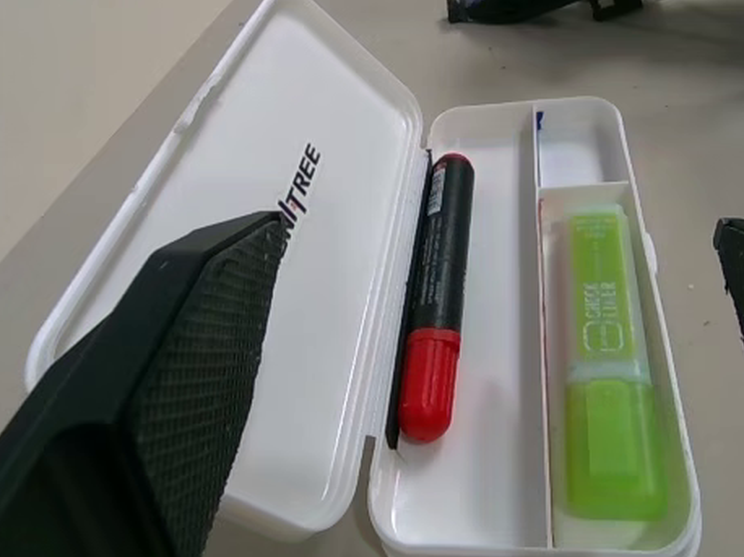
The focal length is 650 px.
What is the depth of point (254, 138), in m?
0.21
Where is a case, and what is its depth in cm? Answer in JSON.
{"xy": [299, 124], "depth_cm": 23.3}
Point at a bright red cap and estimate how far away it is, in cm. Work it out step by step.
Pixel: (432, 351)
Endpoints: (421, 441), (434, 330)
Apparent size = sqrt((434 - 421)^2 + (441 - 330)^2) = 112 px
Actual size ≈ 3.4 cm
Depth = focal length * actual size / apparent size = 650 * 3.4 / 112 = 19.7 cm
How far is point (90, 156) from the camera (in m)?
0.35
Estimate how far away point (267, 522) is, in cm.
15.1
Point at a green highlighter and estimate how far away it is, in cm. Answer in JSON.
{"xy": [613, 462], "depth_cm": 16.6}
